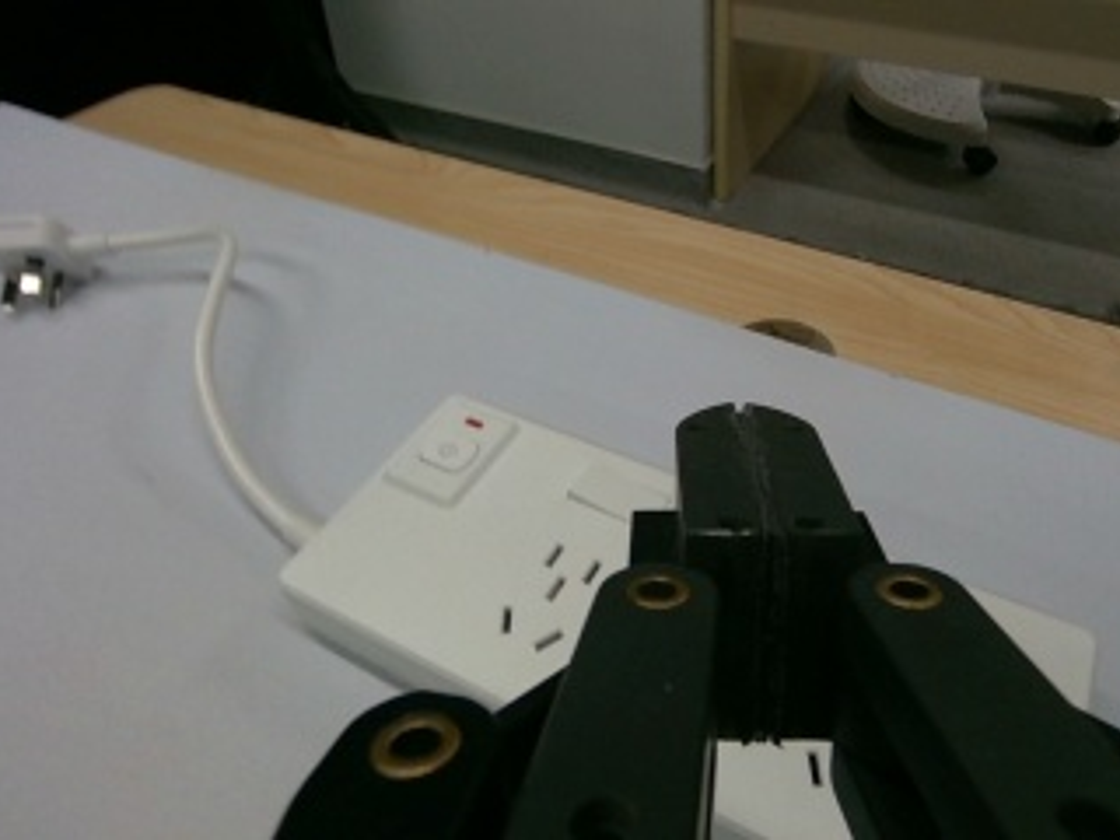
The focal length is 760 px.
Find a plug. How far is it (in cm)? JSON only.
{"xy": [29, 246], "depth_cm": 33.4}
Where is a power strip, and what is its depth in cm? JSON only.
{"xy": [446, 575], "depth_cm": 21.7}
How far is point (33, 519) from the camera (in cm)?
26.4
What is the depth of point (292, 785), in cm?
20.2
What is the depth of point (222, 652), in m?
0.228
